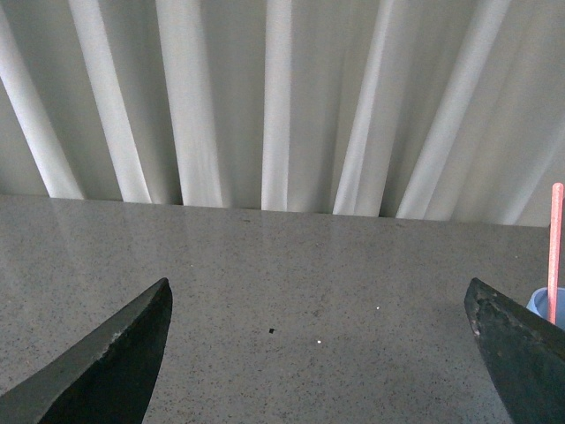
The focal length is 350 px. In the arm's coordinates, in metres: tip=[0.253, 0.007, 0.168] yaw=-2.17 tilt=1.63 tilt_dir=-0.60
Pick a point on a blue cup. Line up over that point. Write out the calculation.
Blue cup: pixel (538, 300)
Where the gripper would land: below the picture
Gap right in the picture ≈ 0.260 m
Gap up in the picture ≈ 0.197 m
Picture right, in the arm's axes = (cos(yaw), sin(yaw)) = (cos(-2.17), sin(-2.17)) = (-0.564, -0.826)
Picture up, in the arm's axes = (-sin(yaw), cos(yaw)) = (0.826, -0.564)
Move = gap right × picture right + gap up × picture up = 0.260 × (-0.564, -0.826) + 0.197 × (0.826, -0.564) = (0.016, -0.326) m
Goal = tip + move = (0.253, 0.007) + (0.016, -0.326) = (0.269, -0.319) m
Length of the move = √(0.016² + (-0.326)²) = 0.326 m
Lined up to begin with (within 0.02 m)? 0.326 ≥ 0.02, so no
